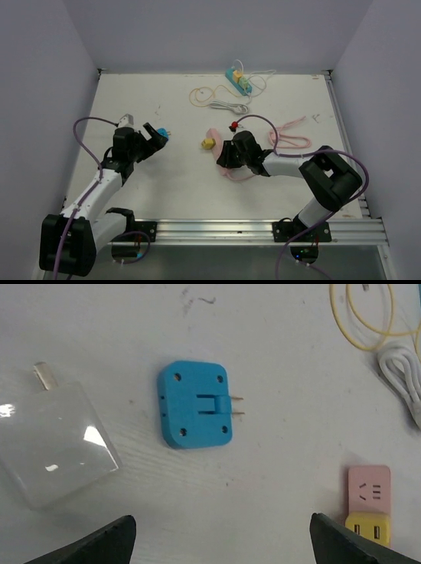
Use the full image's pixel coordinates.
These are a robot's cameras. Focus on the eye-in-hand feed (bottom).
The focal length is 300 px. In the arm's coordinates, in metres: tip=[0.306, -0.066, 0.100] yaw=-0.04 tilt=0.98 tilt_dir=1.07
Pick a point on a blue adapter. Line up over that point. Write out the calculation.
Blue adapter: at (193, 405)
Where the gripper would land: (161, 500)
Offset right in the image ≈ 0.019 m
Offset up in the image ≈ 0.070 m
Image right, in the arm's axes = (cos(yaw), sin(yaw)) = (cos(-0.04), sin(-0.04)) = (0.999, -0.040)
Image up, in the arm's axes = (-sin(yaw), cos(yaw)) = (0.040, 0.999)
Move = offset right × image right + offset up × image up = 0.019 × (0.999, -0.040) + 0.070 × (0.040, 0.999) = (0.022, 0.069) m
Goal = tip + move = (0.306, -0.066) + (0.022, 0.069) = (0.328, 0.003) m
Length of the move = √(0.022² + 0.069²) = 0.072 m
Lined up to begin with (within 0.02 m)? 0.072 ≥ 0.02, so no
